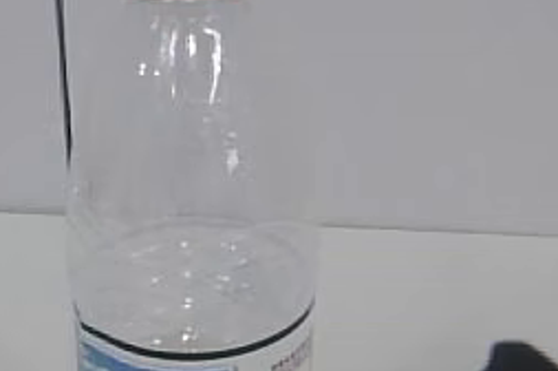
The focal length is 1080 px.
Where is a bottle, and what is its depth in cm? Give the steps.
Location: (192, 241)
Endpoints: (76, 301), (312, 301)
Span in the image = 312 − 76 = 236 px
True span ≈ 5.7 cm
Depth = focal length × true span ÷ span in the image = 1080 × 5.7 ÷ 236 = 26.1 cm
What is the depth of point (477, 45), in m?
0.50
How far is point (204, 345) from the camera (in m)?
0.25
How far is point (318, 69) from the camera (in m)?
0.51
